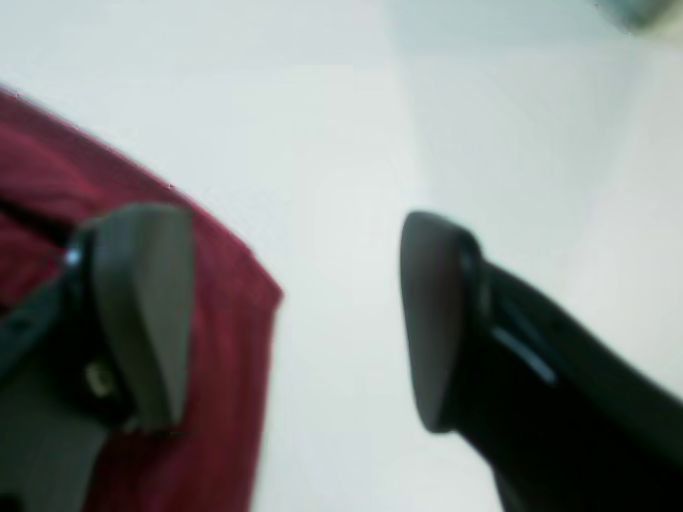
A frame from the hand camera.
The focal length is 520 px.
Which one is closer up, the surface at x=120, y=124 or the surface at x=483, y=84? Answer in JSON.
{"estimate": "surface at x=120, y=124"}
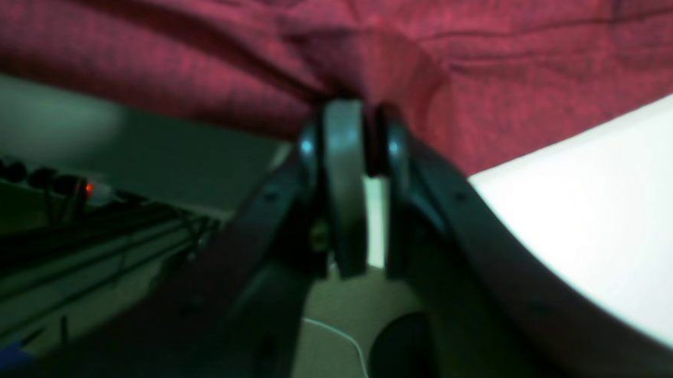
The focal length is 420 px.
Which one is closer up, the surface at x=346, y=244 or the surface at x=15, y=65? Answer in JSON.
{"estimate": "surface at x=346, y=244"}
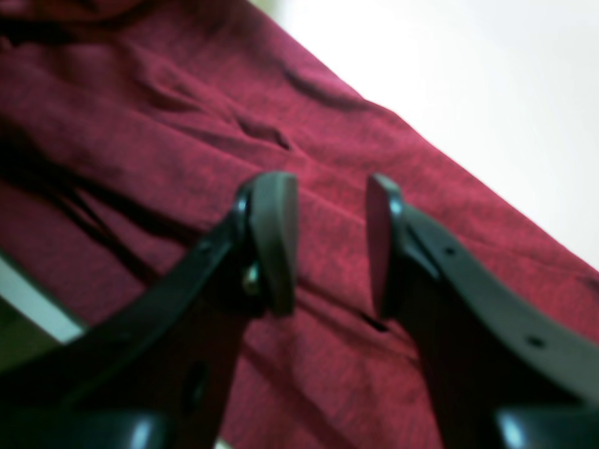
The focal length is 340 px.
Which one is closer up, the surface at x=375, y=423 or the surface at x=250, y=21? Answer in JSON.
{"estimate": "surface at x=375, y=423"}
